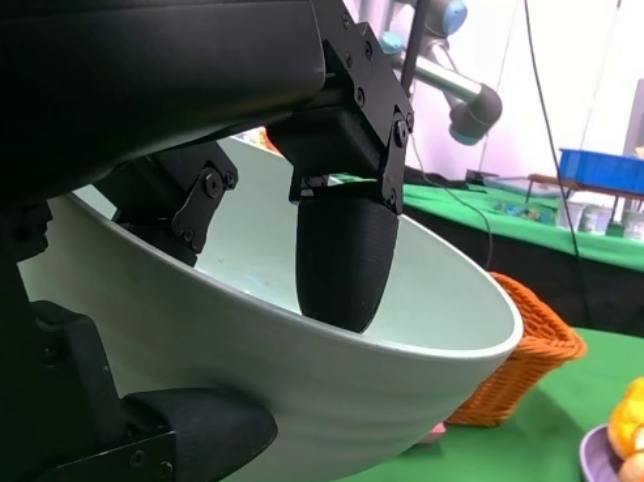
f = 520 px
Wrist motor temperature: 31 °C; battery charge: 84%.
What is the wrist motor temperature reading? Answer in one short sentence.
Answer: The wrist motor temperature is 31 °C.
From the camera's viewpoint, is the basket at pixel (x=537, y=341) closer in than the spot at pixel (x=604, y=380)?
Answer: Yep.
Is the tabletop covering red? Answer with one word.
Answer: No
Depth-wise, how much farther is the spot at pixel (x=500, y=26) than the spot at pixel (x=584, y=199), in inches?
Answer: 33.0 inches.
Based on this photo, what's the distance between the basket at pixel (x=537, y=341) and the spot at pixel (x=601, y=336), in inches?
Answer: 14.4 inches.
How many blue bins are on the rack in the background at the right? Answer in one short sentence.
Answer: There is one blue bin on the rack.
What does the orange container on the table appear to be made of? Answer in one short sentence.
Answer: It appears to be made of woven wicker or a wicker-like material.
